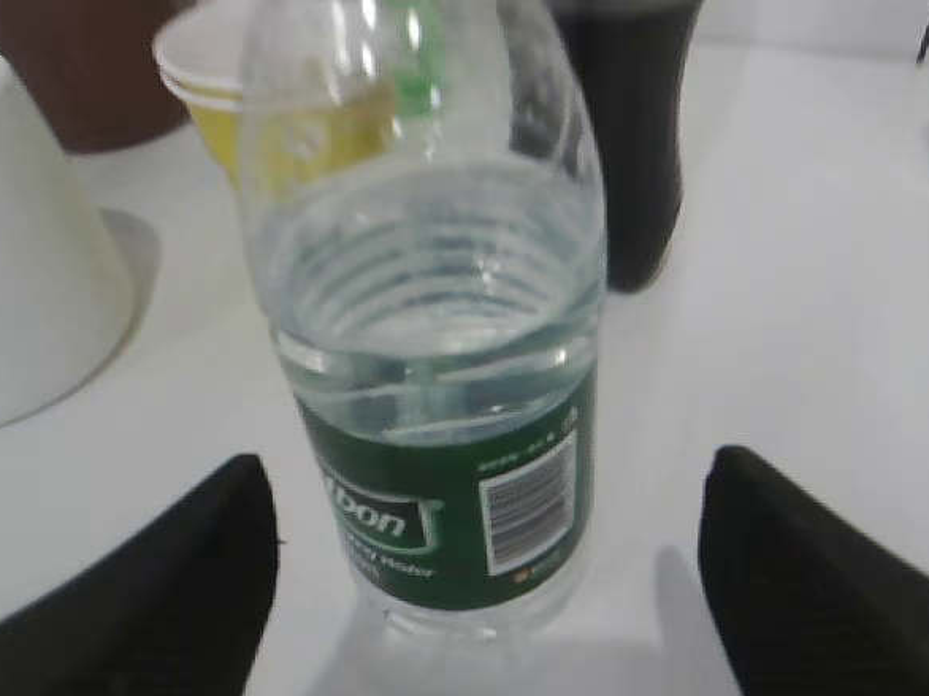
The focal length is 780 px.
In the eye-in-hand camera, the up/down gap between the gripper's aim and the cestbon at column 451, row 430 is 1.2 cm up.
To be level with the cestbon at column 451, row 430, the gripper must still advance 0.6 cm.
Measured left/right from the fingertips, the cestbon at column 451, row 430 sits 0.6 cm to the left.
